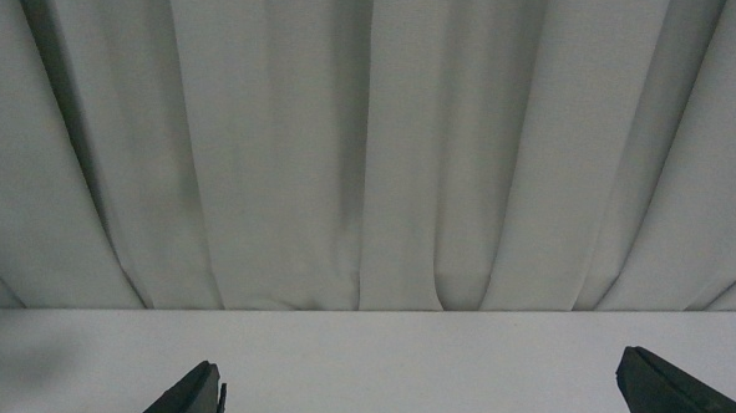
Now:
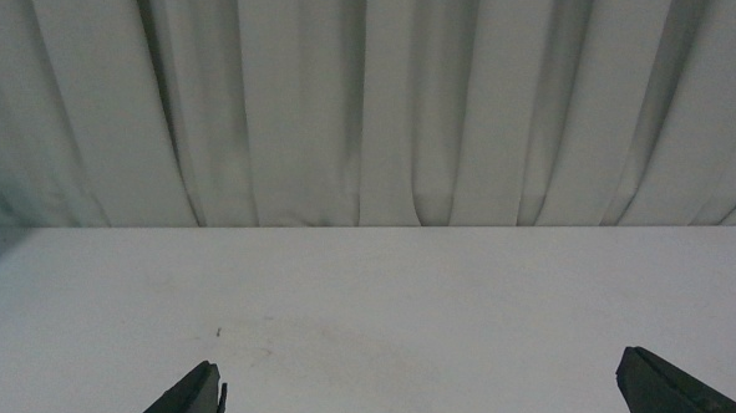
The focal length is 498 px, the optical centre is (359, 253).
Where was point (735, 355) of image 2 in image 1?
[735, 353]
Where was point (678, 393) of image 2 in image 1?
on the gripper
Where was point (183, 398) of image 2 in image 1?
on the gripper
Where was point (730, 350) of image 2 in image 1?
[730, 348]
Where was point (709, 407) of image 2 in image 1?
on the gripper
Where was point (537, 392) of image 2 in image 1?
[536, 390]
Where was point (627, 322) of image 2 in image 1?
[626, 321]
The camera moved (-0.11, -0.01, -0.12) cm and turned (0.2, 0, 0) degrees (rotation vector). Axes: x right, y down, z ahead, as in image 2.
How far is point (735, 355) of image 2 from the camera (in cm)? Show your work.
Match in image 1: (735, 353)
Lens distortion: small
Without the rotation = (735, 353) rotated by (-0.2, 0, 0) degrees = (735, 355)
Shift in x = 735 - 735 = 0 px, too small to triangulate
Depth ≈ 46.1 cm
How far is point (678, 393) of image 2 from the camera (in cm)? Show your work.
Match in image 1: it moves with the camera, so can't triangulate
Depth ≈ 8.3 cm
